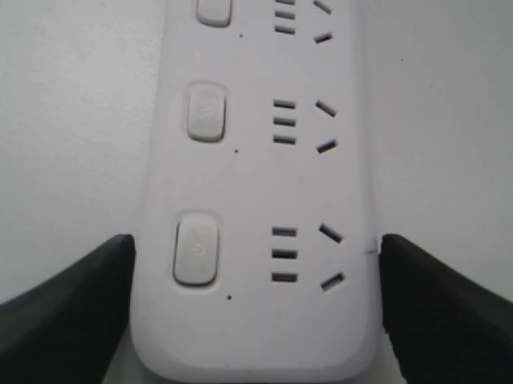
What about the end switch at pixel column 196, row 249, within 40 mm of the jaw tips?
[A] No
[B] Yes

B

